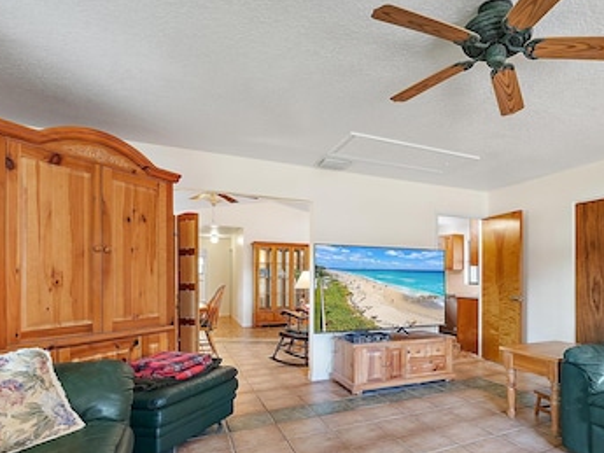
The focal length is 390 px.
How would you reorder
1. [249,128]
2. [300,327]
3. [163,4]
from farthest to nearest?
[300,327]
[249,128]
[163,4]

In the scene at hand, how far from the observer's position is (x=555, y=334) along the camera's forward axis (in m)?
3.90

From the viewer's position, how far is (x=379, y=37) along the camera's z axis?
213cm

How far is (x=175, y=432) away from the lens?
2.67 meters

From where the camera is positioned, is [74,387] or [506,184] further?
[506,184]

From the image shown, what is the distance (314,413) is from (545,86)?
3071 millimetres

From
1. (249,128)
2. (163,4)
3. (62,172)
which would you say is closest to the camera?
(163,4)

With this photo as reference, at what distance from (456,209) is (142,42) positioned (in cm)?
397

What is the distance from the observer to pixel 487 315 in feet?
16.4

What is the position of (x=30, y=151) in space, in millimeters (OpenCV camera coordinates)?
(-1539, -401, 2922)

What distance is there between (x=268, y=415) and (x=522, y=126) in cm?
323

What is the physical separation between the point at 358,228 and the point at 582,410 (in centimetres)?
308

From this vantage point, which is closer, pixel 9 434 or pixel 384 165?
pixel 9 434

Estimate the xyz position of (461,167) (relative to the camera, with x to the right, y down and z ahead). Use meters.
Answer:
(1.82, -0.66, 4.23)

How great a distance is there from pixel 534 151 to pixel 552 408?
2.41 m

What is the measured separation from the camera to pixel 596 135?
304 centimetres

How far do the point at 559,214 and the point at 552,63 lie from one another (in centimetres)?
262

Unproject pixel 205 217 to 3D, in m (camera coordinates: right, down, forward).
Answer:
(-1.89, -0.08, 9.47)

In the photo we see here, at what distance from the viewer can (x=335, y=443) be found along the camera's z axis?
265 cm

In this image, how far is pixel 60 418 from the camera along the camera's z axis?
1.95 m

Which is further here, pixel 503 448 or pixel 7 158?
pixel 7 158

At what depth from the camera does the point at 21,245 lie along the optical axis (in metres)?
2.79

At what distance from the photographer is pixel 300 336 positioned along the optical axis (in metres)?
5.11
